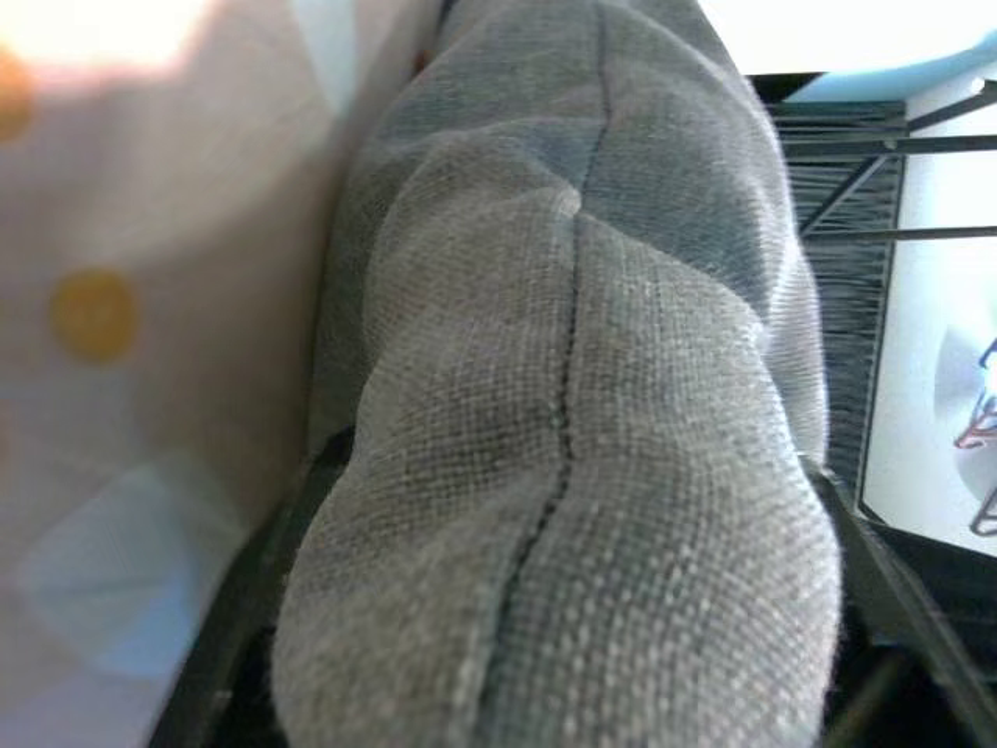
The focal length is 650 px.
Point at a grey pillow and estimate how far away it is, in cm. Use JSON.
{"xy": [577, 390], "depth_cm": 6.0}
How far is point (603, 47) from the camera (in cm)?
11.1
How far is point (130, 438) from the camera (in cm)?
8.4
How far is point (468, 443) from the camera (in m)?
0.060
